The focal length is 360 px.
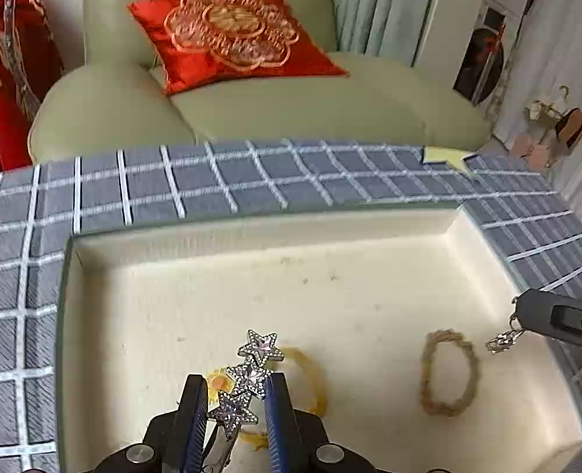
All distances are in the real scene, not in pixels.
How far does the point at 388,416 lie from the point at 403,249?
0.136m

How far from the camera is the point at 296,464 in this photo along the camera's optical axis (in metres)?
0.073

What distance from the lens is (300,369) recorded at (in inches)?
7.19

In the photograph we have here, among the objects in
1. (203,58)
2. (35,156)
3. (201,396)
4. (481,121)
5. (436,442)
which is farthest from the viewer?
(481,121)

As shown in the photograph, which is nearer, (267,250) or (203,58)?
(267,250)

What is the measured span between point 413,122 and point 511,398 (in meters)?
0.629

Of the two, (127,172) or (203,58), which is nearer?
(127,172)

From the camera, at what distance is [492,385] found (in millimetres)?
201

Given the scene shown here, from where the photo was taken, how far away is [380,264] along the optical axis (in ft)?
0.834

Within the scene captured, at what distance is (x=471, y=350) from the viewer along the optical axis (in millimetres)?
216

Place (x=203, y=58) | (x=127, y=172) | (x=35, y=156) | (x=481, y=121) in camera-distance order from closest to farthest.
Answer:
1. (x=127, y=172)
2. (x=35, y=156)
3. (x=203, y=58)
4. (x=481, y=121)

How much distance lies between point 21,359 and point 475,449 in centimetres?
26.9

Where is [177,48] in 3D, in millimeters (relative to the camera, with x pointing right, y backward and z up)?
(-225, -682, 417)

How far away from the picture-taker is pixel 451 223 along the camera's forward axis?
0.945ft

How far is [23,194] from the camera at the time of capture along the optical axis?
0.785ft

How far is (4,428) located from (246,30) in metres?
0.836

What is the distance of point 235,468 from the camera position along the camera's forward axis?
13.9 centimetres

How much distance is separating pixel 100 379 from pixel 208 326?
0.217 feet

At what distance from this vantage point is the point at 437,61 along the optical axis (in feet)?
3.671

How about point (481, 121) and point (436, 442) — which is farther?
point (481, 121)

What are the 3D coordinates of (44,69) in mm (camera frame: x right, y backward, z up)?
(-762, -885, 590)

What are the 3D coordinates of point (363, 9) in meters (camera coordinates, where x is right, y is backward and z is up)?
(0.272, -1.038, 0.775)

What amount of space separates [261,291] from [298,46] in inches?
29.55
